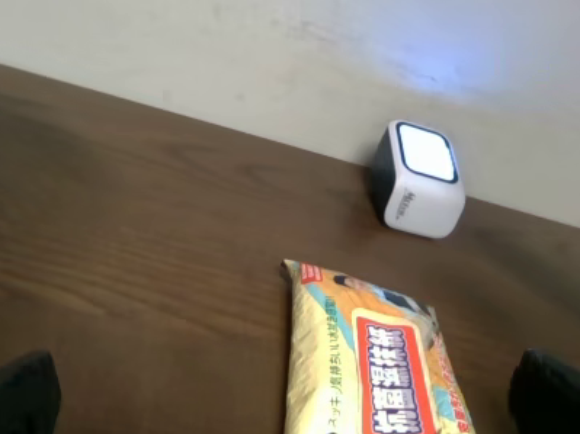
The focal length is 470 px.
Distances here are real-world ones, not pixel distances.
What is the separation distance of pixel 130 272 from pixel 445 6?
0.449 metres

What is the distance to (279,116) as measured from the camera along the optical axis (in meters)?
0.586

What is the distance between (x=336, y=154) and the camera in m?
0.622

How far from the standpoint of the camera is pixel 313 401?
0.851ft

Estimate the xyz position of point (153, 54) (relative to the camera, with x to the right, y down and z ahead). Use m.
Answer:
(-0.156, -0.186, 0.531)

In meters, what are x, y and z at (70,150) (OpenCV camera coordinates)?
(-0.201, -0.061, 0.427)

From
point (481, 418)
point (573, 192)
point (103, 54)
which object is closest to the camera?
point (481, 418)

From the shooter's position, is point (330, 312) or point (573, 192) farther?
point (573, 192)

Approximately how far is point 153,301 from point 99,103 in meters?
0.299

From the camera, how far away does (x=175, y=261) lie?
35.8 cm

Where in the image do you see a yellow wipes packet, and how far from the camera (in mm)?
[381,370], 287 mm

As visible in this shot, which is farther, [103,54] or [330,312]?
[103,54]

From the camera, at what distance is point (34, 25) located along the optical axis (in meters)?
0.502

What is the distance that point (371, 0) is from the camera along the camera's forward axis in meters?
0.522

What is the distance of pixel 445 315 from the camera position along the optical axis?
42.6 cm

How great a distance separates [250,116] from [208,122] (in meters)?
0.052

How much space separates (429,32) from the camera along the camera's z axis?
21.53 inches

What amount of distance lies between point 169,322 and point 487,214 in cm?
49.3
